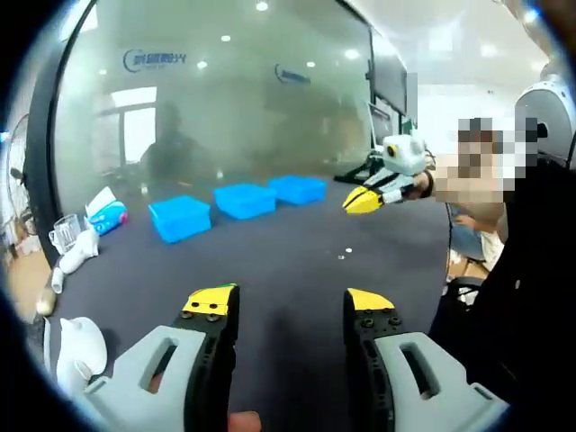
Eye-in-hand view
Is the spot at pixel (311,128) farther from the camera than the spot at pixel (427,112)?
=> no
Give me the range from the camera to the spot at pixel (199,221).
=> 363 mm
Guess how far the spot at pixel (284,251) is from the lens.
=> 312 mm
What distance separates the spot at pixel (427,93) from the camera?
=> 1428 mm
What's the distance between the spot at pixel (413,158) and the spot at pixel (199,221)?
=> 426 mm
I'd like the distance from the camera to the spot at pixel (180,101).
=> 477 mm
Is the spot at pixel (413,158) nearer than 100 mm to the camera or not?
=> no
